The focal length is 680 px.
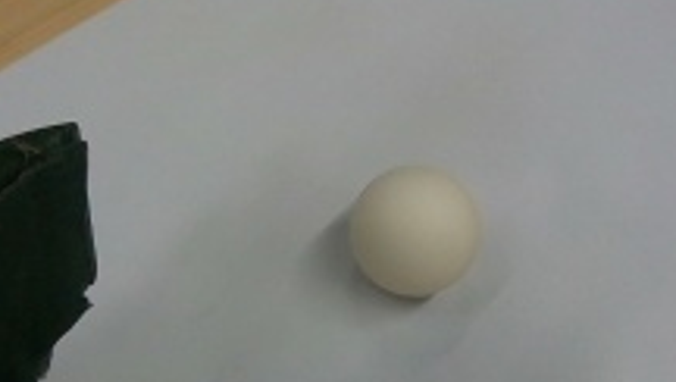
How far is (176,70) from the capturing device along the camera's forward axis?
277mm

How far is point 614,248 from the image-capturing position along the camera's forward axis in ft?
0.754

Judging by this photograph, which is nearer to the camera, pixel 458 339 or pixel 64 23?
pixel 458 339

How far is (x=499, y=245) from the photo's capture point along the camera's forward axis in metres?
0.230

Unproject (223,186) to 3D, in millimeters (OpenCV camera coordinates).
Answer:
(-41, -2, 244)

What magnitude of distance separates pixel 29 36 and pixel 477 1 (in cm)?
21.2

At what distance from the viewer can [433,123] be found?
0.261 m

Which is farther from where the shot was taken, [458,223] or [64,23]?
[64,23]

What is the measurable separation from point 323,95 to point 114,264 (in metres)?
0.101

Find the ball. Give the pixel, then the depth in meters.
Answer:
(411, 230), 0.194 meters

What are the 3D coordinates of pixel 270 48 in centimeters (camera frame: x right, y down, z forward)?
(-2.8, -6.1, 28.4)

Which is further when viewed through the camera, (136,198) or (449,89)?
(449,89)

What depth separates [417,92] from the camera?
270mm

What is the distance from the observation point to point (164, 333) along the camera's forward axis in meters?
0.213

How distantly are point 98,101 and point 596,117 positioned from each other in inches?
7.73

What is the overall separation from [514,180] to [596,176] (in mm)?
30

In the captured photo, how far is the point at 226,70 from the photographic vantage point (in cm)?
27.7

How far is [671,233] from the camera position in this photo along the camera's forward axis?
233 millimetres
